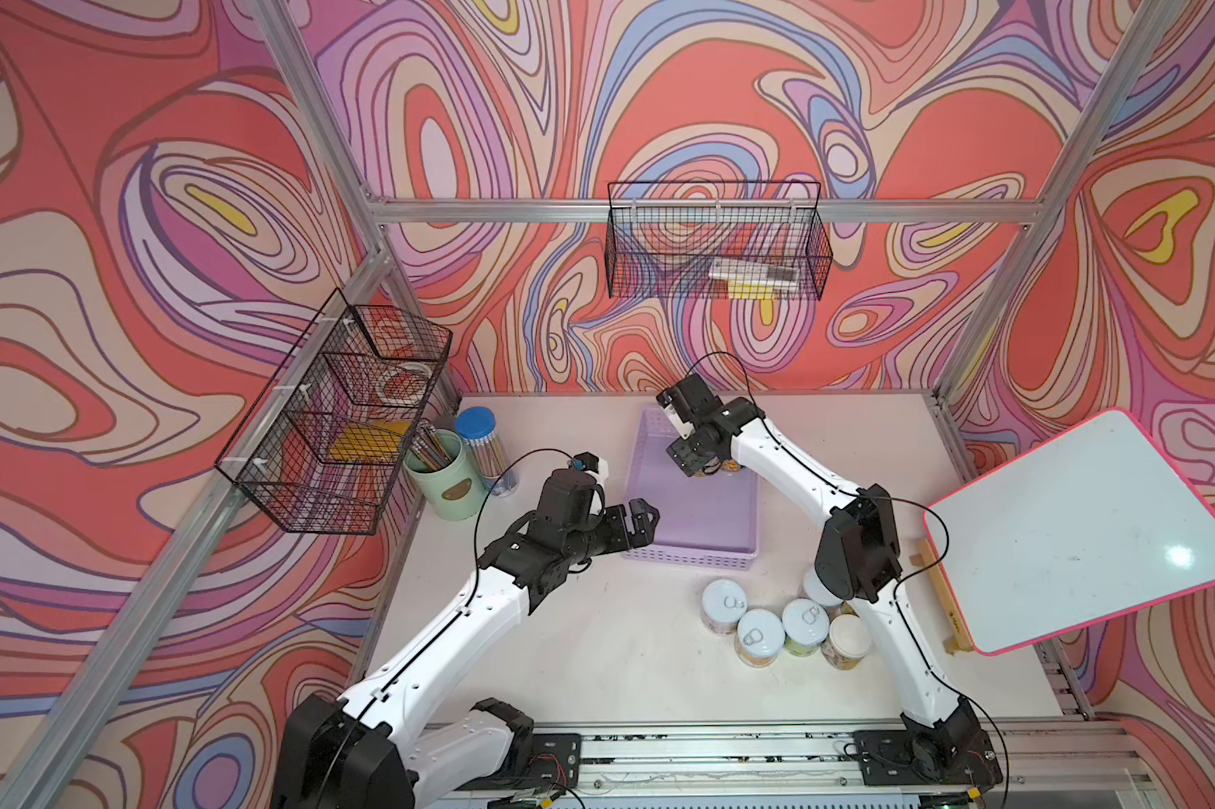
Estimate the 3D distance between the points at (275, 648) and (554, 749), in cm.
41.9
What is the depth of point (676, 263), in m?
1.031
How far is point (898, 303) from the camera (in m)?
1.087
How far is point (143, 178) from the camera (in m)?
0.535
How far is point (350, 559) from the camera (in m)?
0.888
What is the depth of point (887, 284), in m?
1.038
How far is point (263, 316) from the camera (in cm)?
70.2
